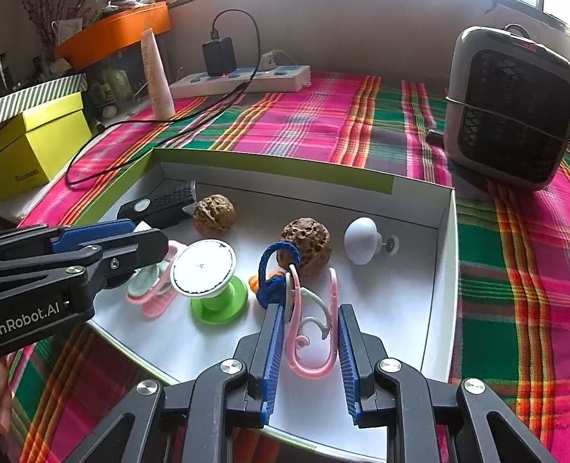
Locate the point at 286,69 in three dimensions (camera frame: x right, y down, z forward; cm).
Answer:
(-0.2, -25.8, 39.4)

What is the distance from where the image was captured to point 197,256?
0.435ft

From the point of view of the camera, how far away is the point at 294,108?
32.5cm

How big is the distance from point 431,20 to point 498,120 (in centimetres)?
35.7

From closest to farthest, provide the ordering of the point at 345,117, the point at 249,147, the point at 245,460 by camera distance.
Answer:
the point at 245,460 < the point at 249,147 < the point at 345,117

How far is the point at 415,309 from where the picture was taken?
13.1cm

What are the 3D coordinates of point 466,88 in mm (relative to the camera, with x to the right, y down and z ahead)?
(137, -113, 162)

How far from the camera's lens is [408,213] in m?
0.166

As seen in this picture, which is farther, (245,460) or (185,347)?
(185,347)

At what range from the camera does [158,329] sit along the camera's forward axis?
5.56 inches

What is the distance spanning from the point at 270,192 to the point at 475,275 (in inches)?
5.95

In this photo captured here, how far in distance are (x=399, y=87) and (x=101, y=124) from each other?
1.748 ft

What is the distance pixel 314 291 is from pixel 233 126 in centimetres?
23.5

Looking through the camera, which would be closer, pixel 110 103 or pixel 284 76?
pixel 284 76

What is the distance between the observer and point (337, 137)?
26.1 centimetres

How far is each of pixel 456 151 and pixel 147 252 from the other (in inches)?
9.49

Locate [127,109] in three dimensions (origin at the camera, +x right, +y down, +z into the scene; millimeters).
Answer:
(-332, -255, 476)

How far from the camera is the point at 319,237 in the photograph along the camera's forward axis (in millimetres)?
143

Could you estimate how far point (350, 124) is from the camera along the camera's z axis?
0.278m

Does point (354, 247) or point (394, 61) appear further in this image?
point (394, 61)

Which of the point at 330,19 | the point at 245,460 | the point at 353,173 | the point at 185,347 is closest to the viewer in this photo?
the point at 245,460

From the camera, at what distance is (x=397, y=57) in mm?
415

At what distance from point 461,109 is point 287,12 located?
0.432 metres
